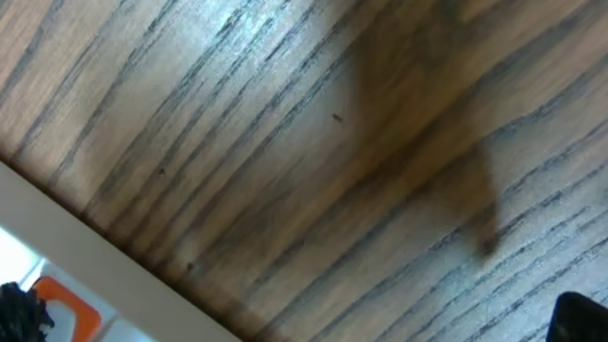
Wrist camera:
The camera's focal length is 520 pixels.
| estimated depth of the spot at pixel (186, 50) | 0.107 meters |
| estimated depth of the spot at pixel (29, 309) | 0.093 meters |
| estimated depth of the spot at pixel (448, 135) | 0.108 meters |
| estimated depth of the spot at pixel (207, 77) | 0.109 meters |
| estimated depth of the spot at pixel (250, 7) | 0.103 meters |
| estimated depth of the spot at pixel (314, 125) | 0.110 meters |
